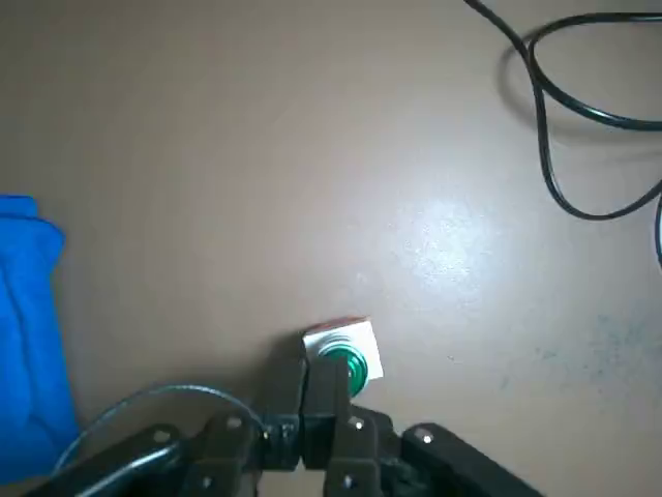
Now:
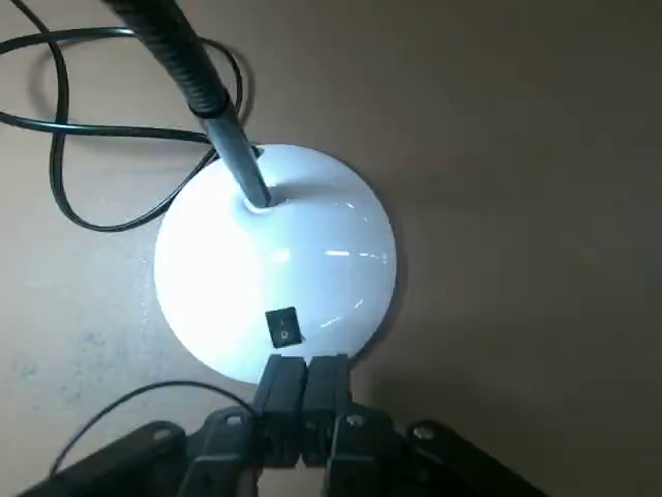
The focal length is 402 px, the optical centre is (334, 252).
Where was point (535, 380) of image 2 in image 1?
out of view
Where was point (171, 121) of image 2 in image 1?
[644, 105]
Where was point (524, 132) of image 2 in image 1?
out of view
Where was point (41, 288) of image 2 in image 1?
[549, 279]
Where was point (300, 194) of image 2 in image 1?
out of view
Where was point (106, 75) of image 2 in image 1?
[570, 66]
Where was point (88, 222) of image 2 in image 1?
[578, 209]
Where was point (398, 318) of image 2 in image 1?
out of view
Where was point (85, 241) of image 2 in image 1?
[582, 231]
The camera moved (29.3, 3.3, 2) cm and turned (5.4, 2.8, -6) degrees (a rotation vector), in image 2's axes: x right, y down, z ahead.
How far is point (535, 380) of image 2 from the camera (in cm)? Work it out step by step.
Same point in image 1: out of view, so can't triangulate
Depth by eye ≈ 23.6 cm
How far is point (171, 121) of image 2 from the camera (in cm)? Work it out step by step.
Same point in image 1: (644, 105)
Lens distortion: small
Corrected for the turn = (644, 105) rotated by (-5.4, -2.8, 6) degrees = (617, 181)
Shift in x = 617 - 171 = 446 px
Pixels from centre = 617 - 334 = 283 px
Depth = (focal length · move right - pixels from centre · move ahead) / shift = (402 · 29.3 - 283 · 2) / 446 = (11778.6 - 566) / 446 = 11212.6 / 446 = 25.1 cm
